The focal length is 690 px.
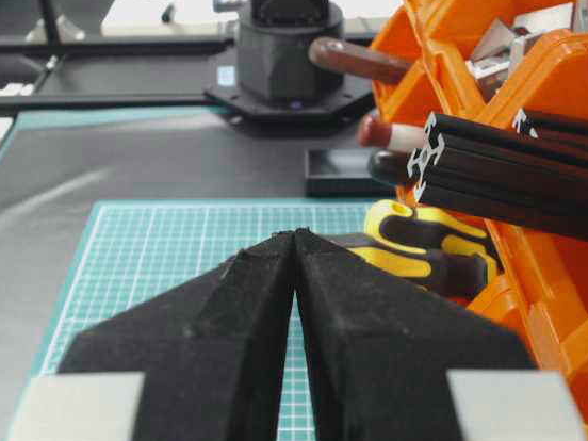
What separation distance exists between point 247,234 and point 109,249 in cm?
10.8

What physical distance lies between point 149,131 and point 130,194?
0.10 meters

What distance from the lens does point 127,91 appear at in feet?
2.46

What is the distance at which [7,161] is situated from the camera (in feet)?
2.10

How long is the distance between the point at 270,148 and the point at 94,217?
6.84 inches

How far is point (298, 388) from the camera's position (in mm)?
439

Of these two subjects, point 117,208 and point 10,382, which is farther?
point 117,208

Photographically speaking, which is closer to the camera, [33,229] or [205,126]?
[33,229]

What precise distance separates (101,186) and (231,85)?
0.18m

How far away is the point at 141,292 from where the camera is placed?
49.8cm

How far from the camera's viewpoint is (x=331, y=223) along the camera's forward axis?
0.55 meters

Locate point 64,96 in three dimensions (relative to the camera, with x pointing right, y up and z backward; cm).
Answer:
(-23.9, 12.9, -71.9)

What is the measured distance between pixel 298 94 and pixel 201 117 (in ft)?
0.35

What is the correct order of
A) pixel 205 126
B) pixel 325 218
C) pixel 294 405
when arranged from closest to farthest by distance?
pixel 294 405 < pixel 325 218 < pixel 205 126

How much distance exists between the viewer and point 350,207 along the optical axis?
22.41 inches

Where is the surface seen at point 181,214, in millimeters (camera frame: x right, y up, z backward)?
(-92, 5, -568)

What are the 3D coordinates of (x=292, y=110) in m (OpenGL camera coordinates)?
(-0.002, 0.104, -0.655)

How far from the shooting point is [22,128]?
686mm

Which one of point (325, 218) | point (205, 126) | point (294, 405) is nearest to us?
point (294, 405)

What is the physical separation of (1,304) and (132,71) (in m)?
0.37

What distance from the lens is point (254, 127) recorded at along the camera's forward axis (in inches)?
26.58

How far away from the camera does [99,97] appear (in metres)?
0.71
